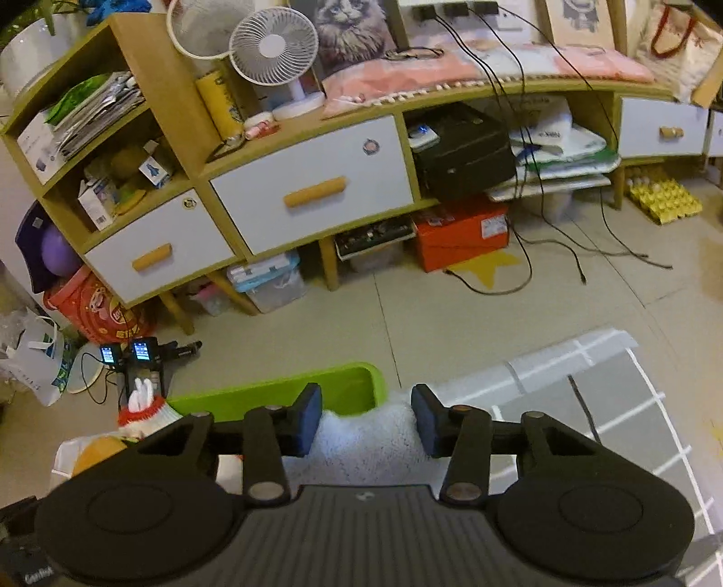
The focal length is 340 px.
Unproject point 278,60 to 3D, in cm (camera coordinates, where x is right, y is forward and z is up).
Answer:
(-17.6, 53.5, 52.5)

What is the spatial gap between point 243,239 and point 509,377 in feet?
1.95

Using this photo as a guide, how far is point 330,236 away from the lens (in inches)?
29.12

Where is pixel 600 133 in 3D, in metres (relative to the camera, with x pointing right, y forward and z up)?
(0.577, 0.581, 0.440)

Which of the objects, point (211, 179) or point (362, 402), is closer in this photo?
point (362, 402)

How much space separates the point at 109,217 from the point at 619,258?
123.5 centimetres

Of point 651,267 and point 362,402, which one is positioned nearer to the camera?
point 362,402

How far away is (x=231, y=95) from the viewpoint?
0.62 m

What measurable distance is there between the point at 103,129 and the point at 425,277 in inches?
30.96

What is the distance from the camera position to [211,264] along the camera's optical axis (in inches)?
27.66

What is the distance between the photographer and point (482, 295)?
0.73m

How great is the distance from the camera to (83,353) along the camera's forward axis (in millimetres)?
1011

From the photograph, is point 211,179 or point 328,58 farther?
point 328,58

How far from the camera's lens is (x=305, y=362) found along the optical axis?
744mm

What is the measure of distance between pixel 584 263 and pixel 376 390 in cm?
73.9

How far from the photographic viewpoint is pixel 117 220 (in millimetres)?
584

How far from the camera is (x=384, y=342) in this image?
0.72 m

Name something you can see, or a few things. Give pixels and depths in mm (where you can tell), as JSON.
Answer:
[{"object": "green bin", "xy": [289, 389]}, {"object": "grey checked cloth", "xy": [601, 389], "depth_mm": 225}, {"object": "white fluffy plush", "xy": [366, 436]}]
